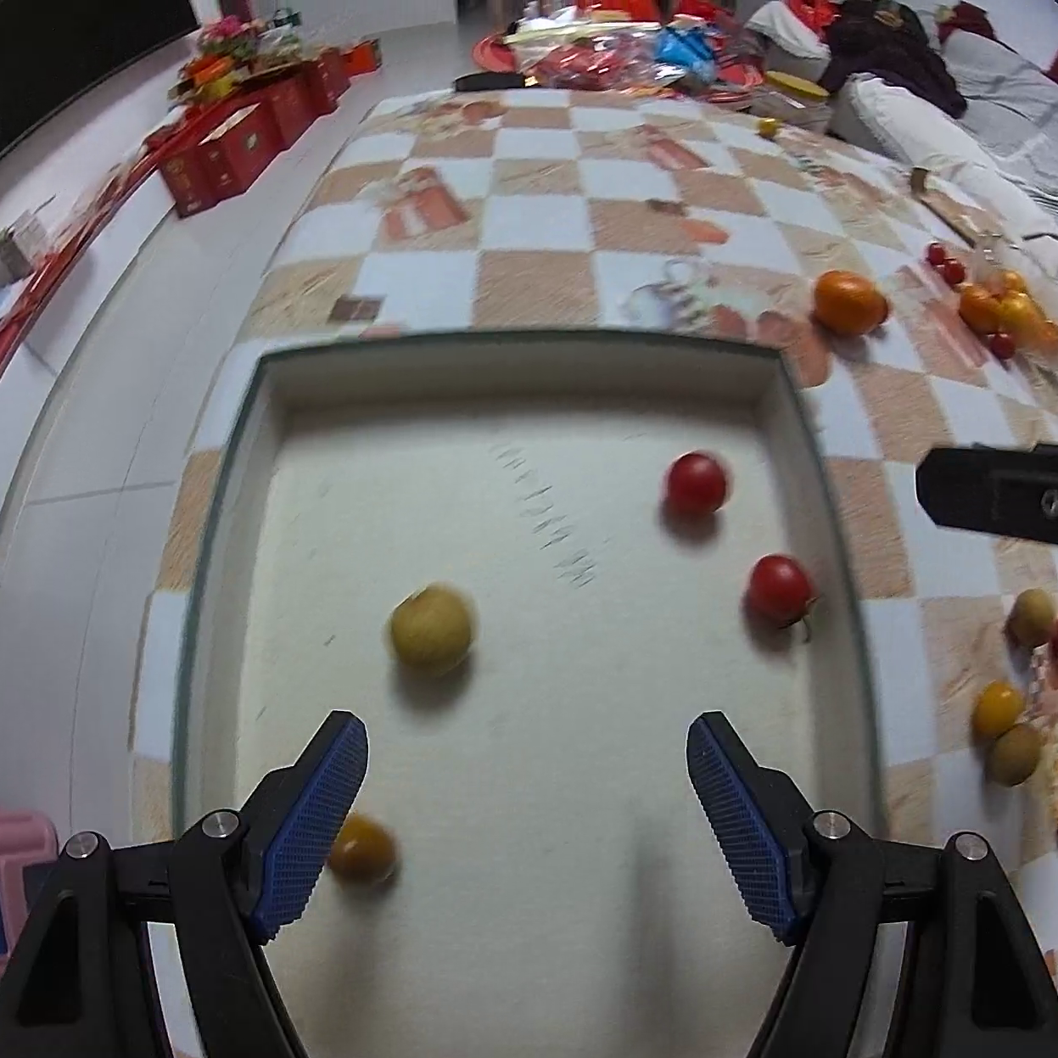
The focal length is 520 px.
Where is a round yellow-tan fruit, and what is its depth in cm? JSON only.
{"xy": [431, 627], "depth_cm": 14.4}
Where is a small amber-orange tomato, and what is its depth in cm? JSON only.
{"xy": [364, 848], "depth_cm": 12.9}
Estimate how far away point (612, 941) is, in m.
0.134
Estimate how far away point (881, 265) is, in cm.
24.8
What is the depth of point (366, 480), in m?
0.189
